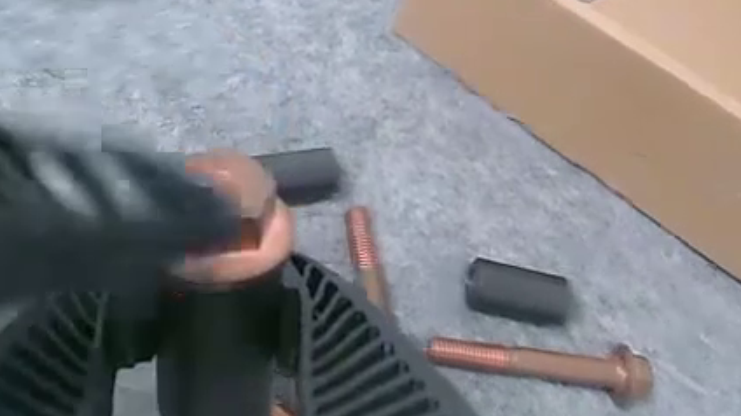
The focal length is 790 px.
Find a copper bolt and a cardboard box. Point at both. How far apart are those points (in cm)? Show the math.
Copper bolt: at (623, 373), depth ≈ 26.8 cm
Cardboard box: at (663, 81), depth ≈ 27.8 cm
Offset across the image ≈ 10.1 cm
Depth offset = 27.8 - 26.8 = 1.0 cm
Distance = √(offset across the image² + depth offset²) = √(10.1² + 1.0²) = 10.1 cm
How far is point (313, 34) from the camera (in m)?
0.36
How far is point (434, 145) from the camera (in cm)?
32.9
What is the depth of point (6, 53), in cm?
33.0
